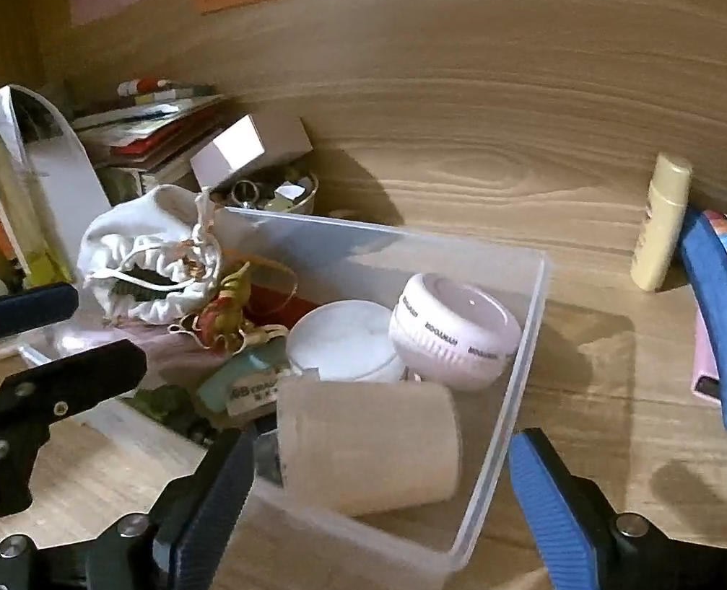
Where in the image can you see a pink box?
[250,148]

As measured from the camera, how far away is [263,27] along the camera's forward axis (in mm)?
315

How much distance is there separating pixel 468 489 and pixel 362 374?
0.076 meters

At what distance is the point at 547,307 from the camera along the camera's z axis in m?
0.288

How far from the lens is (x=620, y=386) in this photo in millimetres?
227

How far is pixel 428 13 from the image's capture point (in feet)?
0.894

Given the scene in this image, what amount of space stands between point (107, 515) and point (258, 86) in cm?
34.1

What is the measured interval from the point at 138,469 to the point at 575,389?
0.257 m

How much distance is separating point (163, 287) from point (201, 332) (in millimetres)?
33

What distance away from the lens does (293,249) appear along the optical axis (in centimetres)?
28.4

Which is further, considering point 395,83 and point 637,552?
point 395,83

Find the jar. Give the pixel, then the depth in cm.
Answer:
[340,343], 23.7 cm

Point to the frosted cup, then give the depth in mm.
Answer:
(372, 451), 157 mm

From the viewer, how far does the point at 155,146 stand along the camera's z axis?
30.1cm

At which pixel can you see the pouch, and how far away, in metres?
(149, 264), 0.213 metres

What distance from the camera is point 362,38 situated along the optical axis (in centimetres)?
30.0

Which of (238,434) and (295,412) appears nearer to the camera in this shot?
(238,434)

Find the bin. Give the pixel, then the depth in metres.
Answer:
[521, 362], 0.159 metres

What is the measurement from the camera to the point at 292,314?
264 mm

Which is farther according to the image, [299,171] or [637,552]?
[299,171]

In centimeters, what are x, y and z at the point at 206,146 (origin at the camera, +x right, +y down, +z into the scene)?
(-13.4, -12.9, 35.2)

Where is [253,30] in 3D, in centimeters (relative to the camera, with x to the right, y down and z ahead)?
(-9.3, -22.2, 31.9)
